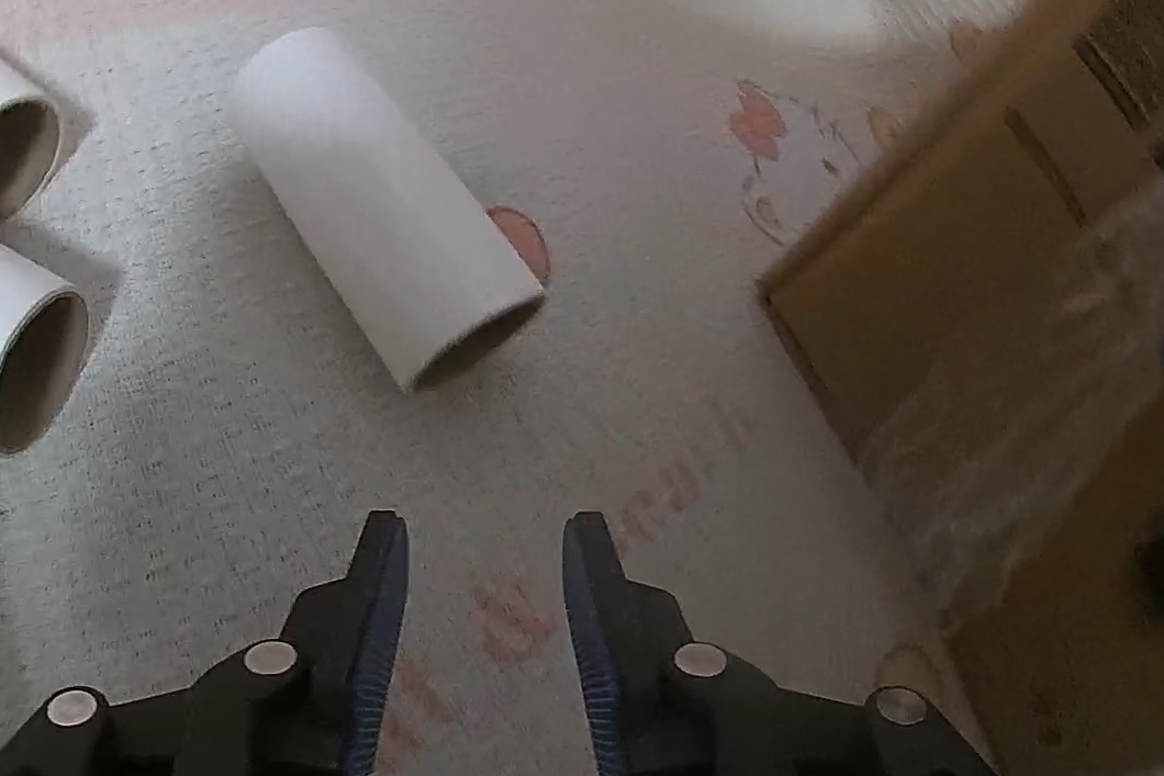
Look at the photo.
If a crop mistakenly cut the part of the cardboard box near (1048, 333) out of the photo, which half was removed, right or left?
=> Right
Which side of the lone paper tube would you tap to send it toward the middle of the picture, right or left?
=> Left
To keep a napkin apart from the lone paper tube, which side of the photo, left or right, should it be placed on?
=> Right
